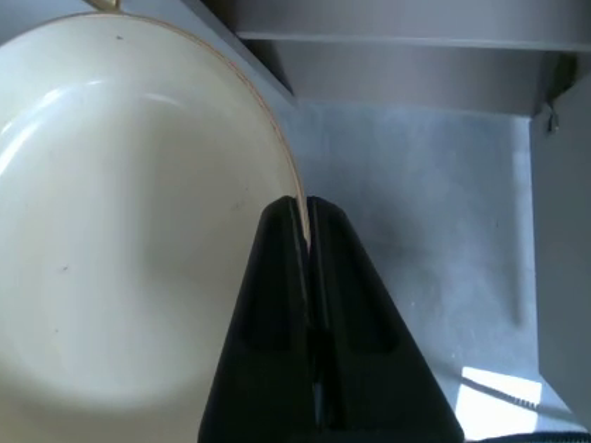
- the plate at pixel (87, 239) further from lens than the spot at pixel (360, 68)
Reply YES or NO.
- NO.
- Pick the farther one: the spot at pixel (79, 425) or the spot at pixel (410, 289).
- The spot at pixel (410, 289).
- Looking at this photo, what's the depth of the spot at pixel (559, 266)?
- 61.6 centimeters.
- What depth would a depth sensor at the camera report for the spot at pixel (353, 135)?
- 92.0 centimeters.
